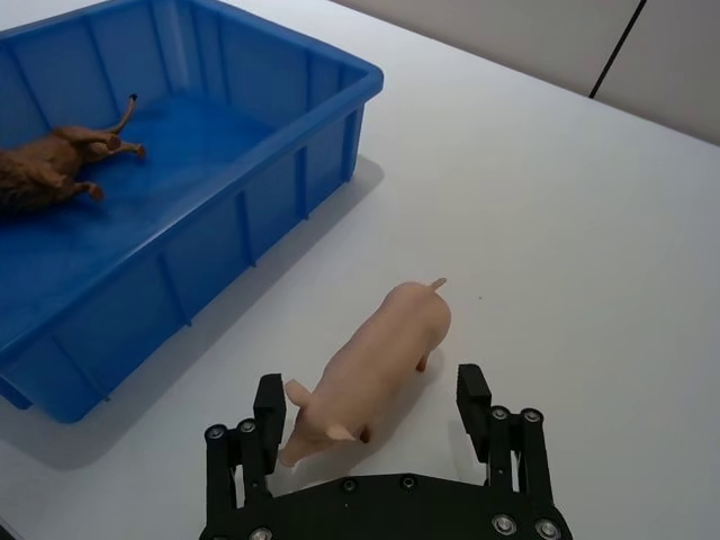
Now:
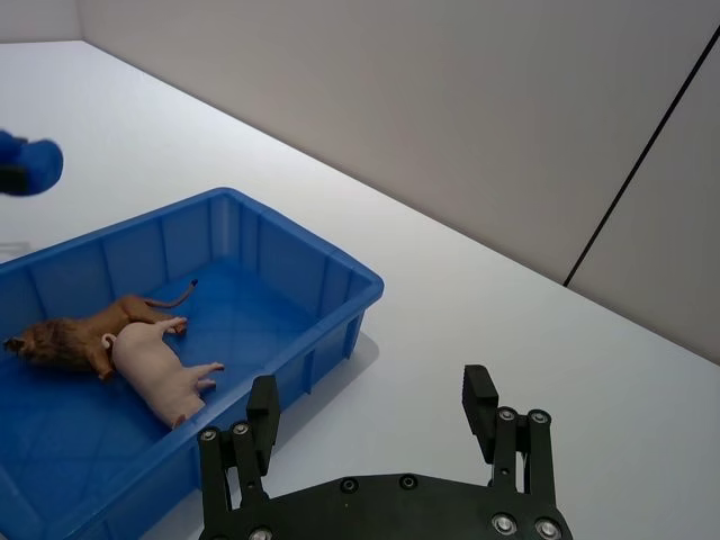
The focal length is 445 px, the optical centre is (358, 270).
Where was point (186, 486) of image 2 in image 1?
[168, 318]
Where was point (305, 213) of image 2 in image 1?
hidden
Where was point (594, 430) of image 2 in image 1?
[638, 236]
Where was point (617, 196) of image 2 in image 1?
out of view
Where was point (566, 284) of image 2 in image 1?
[592, 95]
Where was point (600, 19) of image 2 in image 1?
out of view
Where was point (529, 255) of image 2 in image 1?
[547, 69]
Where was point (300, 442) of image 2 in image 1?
[302, 269]
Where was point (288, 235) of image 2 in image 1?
[257, 34]
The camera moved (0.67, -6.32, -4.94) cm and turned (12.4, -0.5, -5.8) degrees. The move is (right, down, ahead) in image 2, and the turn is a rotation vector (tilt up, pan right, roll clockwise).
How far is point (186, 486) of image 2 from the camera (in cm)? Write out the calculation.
Match in image 1: (168, 318)
Lens distortion: small
Corrected for the turn = (168, 318) rotated by (-12.4, 0.5, 5.8) degrees = (155, 398)
Parallax in y = 398 - 486 = -88 px
Pixels from centre = 398 - 270 = 128 px
Depth = (focal length × move down - pixels from centre × move ahead) / parallax = (445 × (-6.32) - 128 × (-4.94)) / (-88) = (-2812.4 - (-632.32)) / (-88) = -2180.08 / (-88) = 24.8 cm
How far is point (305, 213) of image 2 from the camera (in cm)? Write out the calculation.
Match in image 1: hidden, so can't triangulate
Depth by eye ≈ 50.9 cm
